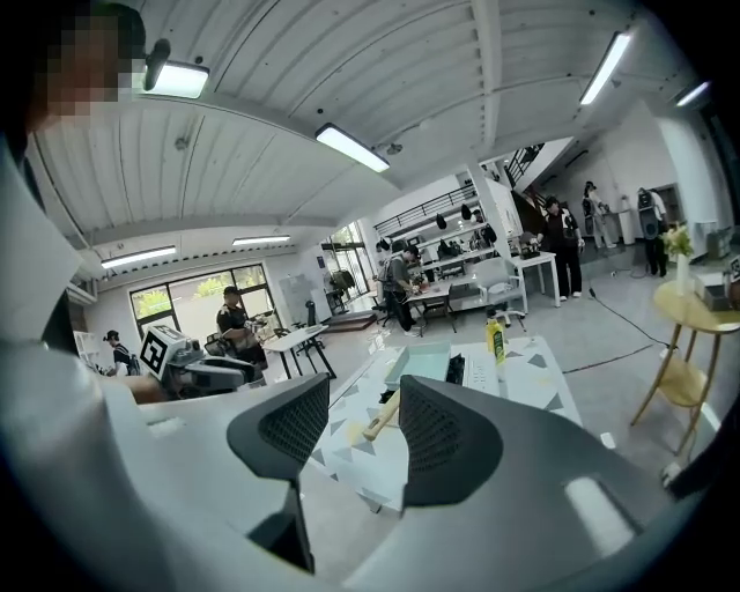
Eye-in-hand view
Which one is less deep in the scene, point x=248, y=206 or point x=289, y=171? point x=289, y=171
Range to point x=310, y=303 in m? 3.99 m
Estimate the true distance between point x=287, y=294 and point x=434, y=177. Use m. 4.68 m
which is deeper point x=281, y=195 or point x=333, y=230 point x=333, y=230
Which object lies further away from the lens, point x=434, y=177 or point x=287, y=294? point x=287, y=294
